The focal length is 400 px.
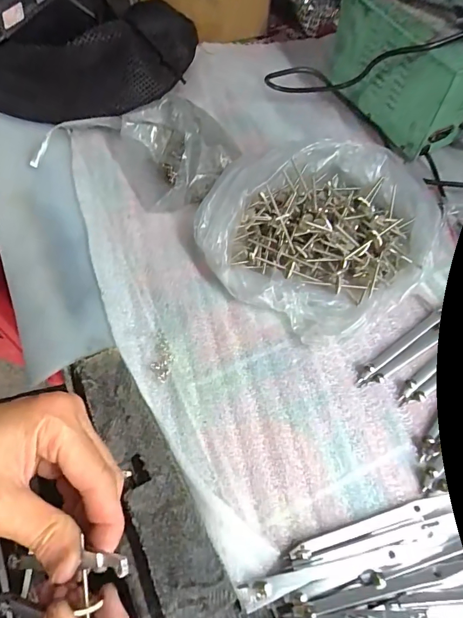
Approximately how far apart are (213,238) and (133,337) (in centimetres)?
10.4

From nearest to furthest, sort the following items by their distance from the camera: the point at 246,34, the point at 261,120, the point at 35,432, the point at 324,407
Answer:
the point at 35,432, the point at 324,407, the point at 261,120, the point at 246,34

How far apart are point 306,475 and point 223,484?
56mm

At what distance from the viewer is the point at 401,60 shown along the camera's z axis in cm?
36.5

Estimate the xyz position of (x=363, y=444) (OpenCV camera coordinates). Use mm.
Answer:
(93, 95, 284)

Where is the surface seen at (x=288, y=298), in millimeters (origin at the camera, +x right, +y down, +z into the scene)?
(44, -8, 315)

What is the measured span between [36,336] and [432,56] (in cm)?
40.3

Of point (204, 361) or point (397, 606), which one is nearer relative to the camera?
point (397, 606)

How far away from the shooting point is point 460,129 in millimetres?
403

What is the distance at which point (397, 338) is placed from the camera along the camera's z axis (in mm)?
322

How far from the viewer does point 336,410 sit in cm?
29.3

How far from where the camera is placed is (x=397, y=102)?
0.40m

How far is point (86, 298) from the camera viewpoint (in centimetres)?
33.4

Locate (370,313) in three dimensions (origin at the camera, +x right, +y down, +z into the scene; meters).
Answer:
(0.105, 0.003, 0.305)

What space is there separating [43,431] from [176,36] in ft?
1.37

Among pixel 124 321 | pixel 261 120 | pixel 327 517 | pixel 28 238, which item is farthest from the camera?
pixel 261 120

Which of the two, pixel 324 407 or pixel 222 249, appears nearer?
pixel 324 407

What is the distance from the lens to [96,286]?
33.8 cm

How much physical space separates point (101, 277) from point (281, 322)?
0.511 ft

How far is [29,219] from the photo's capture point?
0.38 m

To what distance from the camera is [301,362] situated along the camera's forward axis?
0.31 m

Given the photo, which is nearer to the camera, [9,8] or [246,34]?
[9,8]

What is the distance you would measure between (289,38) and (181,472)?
530 mm
